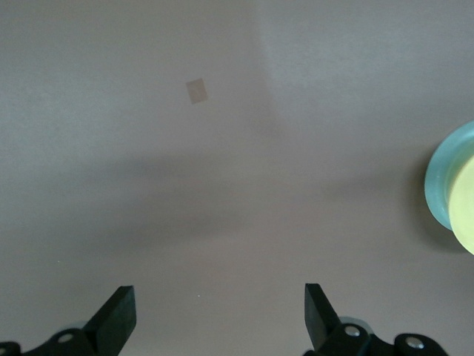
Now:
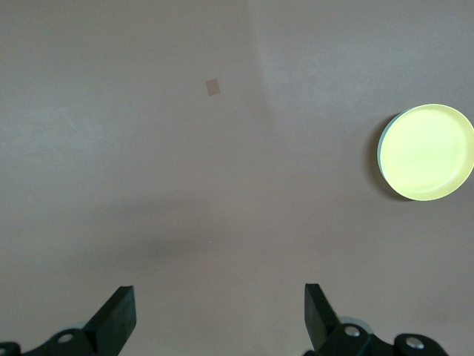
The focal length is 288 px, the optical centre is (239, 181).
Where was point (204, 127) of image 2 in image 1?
[186, 148]
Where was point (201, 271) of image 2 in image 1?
[188, 331]
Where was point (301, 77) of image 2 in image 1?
[322, 77]
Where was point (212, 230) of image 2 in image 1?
[201, 282]
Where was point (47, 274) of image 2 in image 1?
out of view
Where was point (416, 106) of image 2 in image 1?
out of view
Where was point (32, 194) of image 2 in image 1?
out of view
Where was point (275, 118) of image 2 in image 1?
[285, 135]
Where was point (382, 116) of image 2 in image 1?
[434, 130]
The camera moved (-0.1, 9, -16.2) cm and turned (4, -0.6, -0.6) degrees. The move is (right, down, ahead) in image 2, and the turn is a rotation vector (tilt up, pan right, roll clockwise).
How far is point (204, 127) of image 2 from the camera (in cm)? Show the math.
Same point in image 1: (186, 148)
Lens distortion: small
Without the rotation = (186, 148) rotated by (-4, 0.6, 0.6) degrees = (190, 168)
Parallax in y = 168 - 127 = 41 px
Pixels from centre = 168 - 181 = -13 px
Depth = (focal length × move down - pixels from centre × move ahead) / parallax = (288 × 9 - (-13) × (-16.2)) / 41 = (2592 - 210.6) / 41 = 2381.4 / 41 = 58.1 cm
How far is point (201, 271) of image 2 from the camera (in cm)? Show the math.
Same point in image 1: (188, 331)
Lens distortion: small
Without the rotation = (188, 331) rotated by (-4, 0.6, 0.6) degrees = (187, 357)
Parallax in y = 357 - 271 = 86 px
Pixels from centre = 357 - 181 = 176 px
Depth = (focal length × move down - pixels from centre × move ahead) / parallax = (288 × 9 - 176 × (-16.2)) / 86 = (2592 - (-2851.2)) / 86 = 5443.2 / 86 = 63.3 cm
